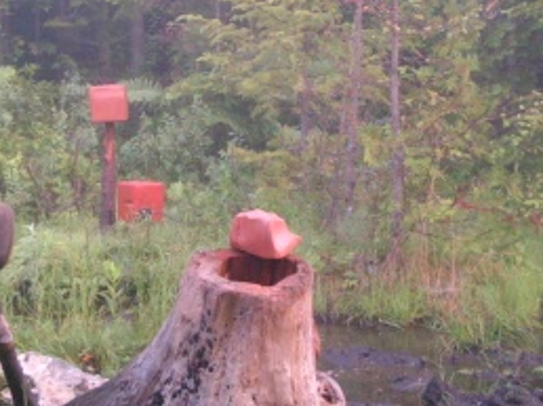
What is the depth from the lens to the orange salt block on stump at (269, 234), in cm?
408.2
